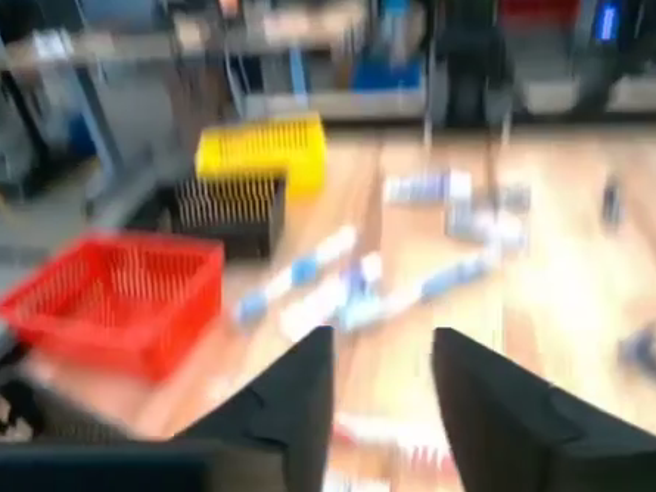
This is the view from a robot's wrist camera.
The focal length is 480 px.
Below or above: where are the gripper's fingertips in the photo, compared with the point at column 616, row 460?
above
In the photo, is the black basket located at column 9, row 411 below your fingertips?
yes
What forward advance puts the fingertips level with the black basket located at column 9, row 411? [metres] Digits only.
0.146
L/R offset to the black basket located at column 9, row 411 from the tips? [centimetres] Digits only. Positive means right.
-21.6
